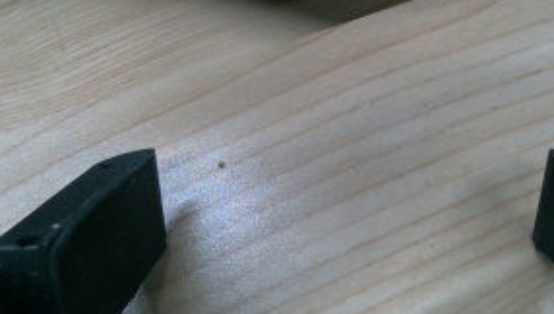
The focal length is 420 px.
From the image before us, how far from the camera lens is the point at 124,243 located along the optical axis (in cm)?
8.4

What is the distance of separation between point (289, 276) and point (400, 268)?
31mm

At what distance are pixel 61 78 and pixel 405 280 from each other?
0.424ft

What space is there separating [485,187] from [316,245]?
0.060 meters

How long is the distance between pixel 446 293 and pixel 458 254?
0.53 inches

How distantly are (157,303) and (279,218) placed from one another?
0.133 ft

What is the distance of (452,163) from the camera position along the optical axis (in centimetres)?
13.9

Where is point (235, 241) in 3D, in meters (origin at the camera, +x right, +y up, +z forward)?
(-0.012, -0.024, 0.122)

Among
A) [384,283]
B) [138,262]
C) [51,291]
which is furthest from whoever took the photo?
[384,283]

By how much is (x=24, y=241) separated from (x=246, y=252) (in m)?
0.063

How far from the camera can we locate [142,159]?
9.1cm

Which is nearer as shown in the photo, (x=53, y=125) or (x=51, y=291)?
(x=51, y=291)

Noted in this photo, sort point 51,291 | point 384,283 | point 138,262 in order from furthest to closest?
1. point 384,283
2. point 138,262
3. point 51,291

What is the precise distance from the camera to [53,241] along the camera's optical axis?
0.215ft

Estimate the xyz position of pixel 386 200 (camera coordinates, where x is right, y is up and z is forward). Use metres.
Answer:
(0.034, -0.013, 0.128)

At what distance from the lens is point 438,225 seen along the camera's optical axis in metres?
0.126

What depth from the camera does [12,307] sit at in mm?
66

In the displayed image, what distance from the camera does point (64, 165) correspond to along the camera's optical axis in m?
0.133

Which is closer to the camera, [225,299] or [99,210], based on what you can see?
[99,210]

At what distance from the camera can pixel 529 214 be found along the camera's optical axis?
0.134 m

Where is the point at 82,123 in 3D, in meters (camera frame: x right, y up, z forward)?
(-0.062, 0.011, 0.140)

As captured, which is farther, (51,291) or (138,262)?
(138,262)

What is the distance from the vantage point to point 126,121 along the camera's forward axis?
5.52 inches
